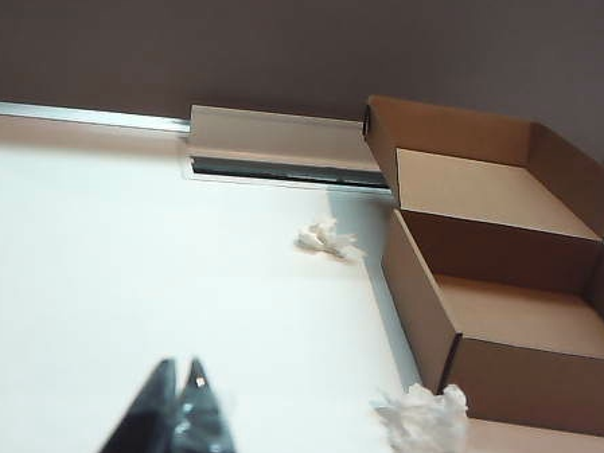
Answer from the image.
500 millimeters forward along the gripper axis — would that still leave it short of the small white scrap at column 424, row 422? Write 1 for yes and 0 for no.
0
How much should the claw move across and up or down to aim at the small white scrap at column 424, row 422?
right: 121 millimeters / down: 258 millimeters
